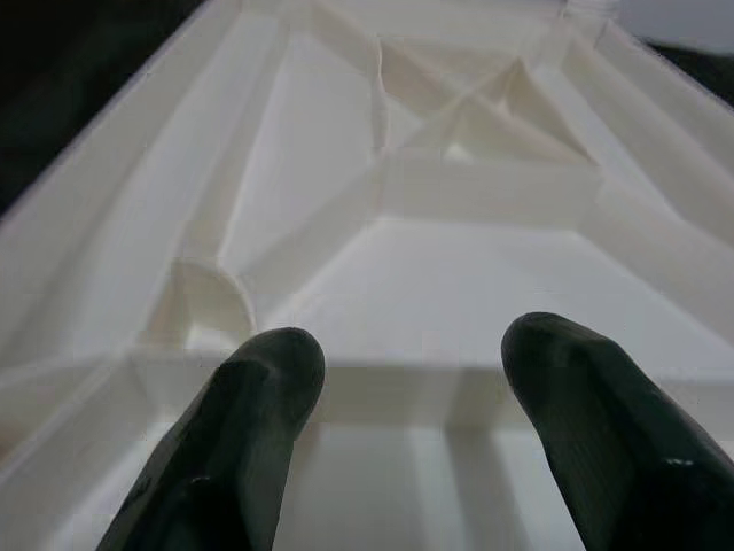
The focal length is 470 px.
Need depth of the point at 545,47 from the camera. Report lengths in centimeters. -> 35.1 cm.
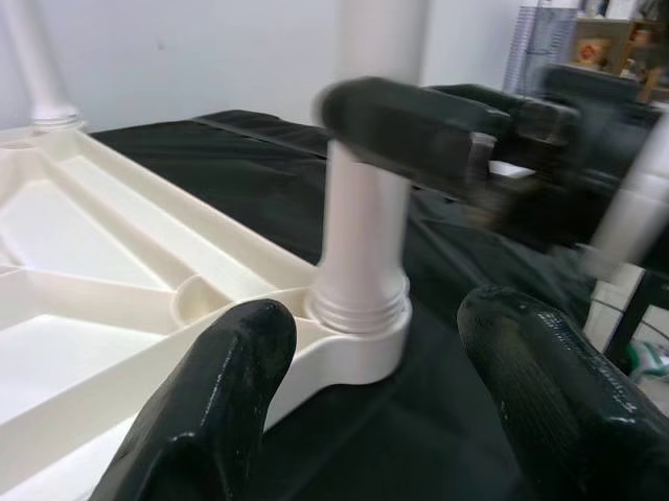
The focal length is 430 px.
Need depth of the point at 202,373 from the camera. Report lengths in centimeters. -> 6.7 cm.
